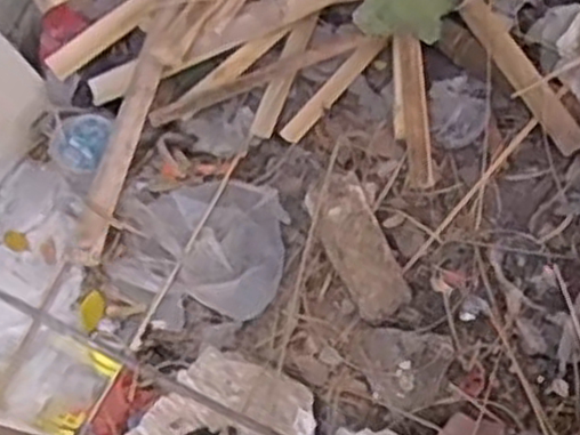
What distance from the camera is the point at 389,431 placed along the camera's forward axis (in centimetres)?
80.7

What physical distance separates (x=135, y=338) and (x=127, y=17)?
1.301 ft

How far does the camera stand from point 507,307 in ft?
2.75

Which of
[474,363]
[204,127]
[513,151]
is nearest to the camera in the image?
[474,363]

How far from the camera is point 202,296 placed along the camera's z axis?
0.95 m

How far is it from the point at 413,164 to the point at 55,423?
1.510 feet

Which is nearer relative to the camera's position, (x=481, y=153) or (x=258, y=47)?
(x=481, y=153)

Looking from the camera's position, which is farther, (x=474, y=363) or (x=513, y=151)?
(x=513, y=151)

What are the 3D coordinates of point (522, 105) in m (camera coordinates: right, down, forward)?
(0.250, -0.121, 0.946)

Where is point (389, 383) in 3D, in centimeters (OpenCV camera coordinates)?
(9.7, 16.2, 85.6)

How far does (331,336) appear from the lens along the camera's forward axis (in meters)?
0.91

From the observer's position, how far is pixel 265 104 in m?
1.05

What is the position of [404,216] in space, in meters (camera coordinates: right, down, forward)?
(0.120, -0.001, 0.927)

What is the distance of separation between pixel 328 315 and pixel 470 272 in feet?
0.51

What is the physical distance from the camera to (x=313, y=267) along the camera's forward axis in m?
0.94

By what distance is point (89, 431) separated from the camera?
95.2cm

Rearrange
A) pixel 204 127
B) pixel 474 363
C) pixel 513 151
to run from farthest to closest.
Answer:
pixel 204 127
pixel 513 151
pixel 474 363

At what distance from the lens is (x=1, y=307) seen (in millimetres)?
1002

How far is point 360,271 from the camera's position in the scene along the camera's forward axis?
875 mm

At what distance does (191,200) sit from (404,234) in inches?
9.69

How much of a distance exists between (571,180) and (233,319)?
38.3cm

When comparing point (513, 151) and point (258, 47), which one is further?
point (258, 47)

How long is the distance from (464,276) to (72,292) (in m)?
0.43
